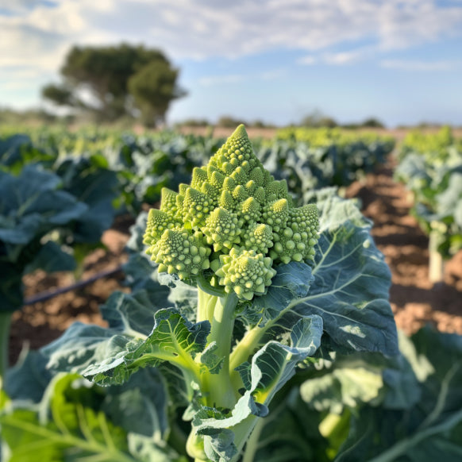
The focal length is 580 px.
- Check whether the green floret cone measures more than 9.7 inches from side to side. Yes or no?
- No.
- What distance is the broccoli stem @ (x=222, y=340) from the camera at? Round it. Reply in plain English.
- I'd estimate 19 inches.
